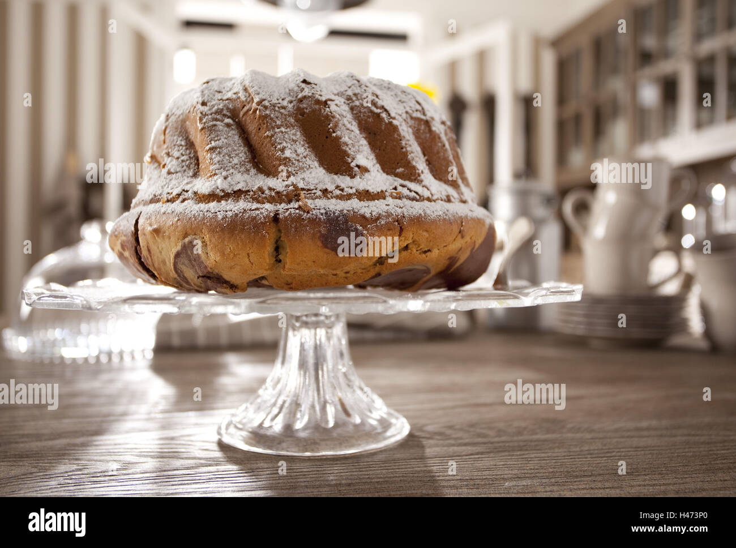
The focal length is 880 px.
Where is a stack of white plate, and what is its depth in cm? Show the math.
Position in the image: (625, 317)
Edge pixels: (556, 320), (687, 316)
Apparent size = √((687 − 556)² + (320 − 316)²) = 131 px
True size ≈ 13.9 cm
Distance = focal length × true size ÷ apparent size = 880 × 13.9 ÷ 131 = 93.4 cm
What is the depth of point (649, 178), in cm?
94.4
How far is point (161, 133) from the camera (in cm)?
57.6
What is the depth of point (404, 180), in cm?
54.5
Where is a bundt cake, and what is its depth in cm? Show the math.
Position in the image: (304, 191)
Edge pixels: (142, 187), (471, 191)
Apparent size = √((471 − 142)² + (191 − 187)²) = 329 px
True size ≈ 19.9 cm
Distance = focal length × true size ÷ apparent size = 880 × 19.9 ÷ 329 = 53.2 cm
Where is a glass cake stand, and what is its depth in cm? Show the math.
Position in the image: (306, 353)
Edge pixels: (22, 295), (574, 300)
Apparent size = √((574 − 22)² + (300 − 295)²) = 552 px
True size ≈ 34.5 cm
Distance = focal length × true size ÷ apparent size = 880 × 34.5 ÷ 552 = 55.0 cm
